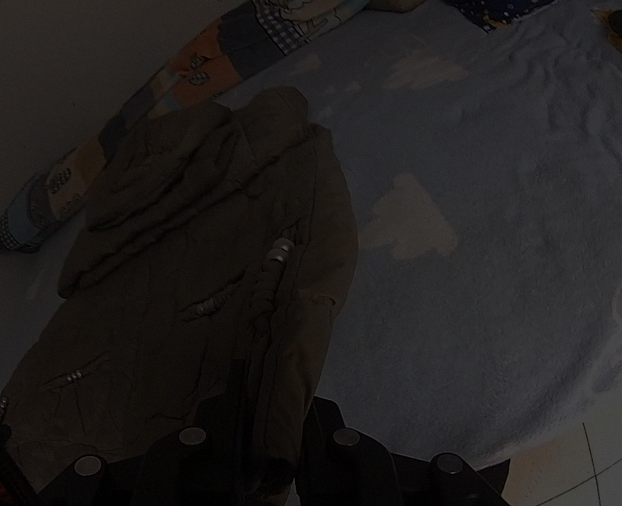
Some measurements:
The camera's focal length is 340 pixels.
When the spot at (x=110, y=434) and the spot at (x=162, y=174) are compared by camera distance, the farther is the spot at (x=162, y=174).
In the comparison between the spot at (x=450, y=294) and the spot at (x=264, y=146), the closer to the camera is the spot at (x=450, y=294).
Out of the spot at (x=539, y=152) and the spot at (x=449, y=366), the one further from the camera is the spot at (x=539, y=152).
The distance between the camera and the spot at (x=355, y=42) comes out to 24 inches.
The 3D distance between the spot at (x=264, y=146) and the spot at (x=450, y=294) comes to 10 inches.
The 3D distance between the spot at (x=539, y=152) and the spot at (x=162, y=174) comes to 17 inches.
